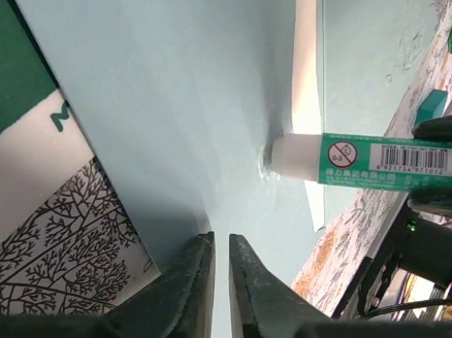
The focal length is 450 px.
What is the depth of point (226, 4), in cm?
11.8
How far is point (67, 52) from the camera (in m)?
0.084
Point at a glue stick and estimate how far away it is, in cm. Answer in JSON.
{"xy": [392, 164], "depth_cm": 15.2}
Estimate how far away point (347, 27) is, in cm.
19.1
